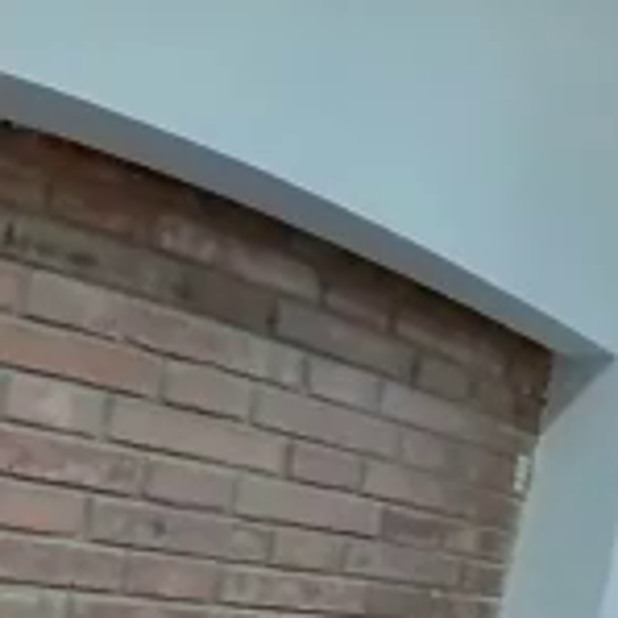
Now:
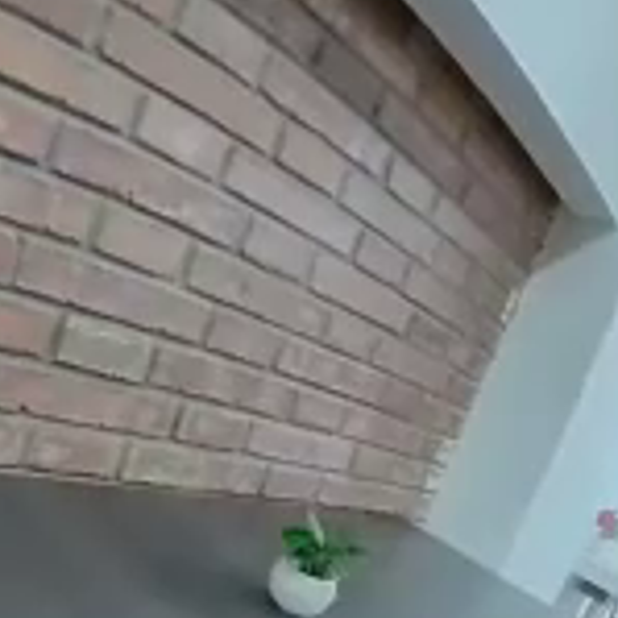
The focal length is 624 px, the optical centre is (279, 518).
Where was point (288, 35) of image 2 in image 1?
[146, 282]
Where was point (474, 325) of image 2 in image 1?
[476, 504]
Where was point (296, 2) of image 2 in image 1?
[147, 248]
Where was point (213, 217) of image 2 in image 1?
[105, 470]
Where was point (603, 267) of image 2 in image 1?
[612, 402]
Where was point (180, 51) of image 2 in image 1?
[32, 329]
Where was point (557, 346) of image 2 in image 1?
[579, 506]
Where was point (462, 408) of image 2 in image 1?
[490, 596]
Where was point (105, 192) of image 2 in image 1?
out of view
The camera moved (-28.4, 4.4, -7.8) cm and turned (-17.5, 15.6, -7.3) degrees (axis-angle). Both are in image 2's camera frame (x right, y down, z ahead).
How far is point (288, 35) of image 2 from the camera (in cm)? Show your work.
Same point in image 1: (146, 282)
Lens distortion: too large to triangulate
Depth ≈ 59.7 cm
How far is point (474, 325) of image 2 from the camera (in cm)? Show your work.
Same point in image 1: (476, 504)
Lens distortion: too large to triangulate
Depth ≈ 107.6 cm
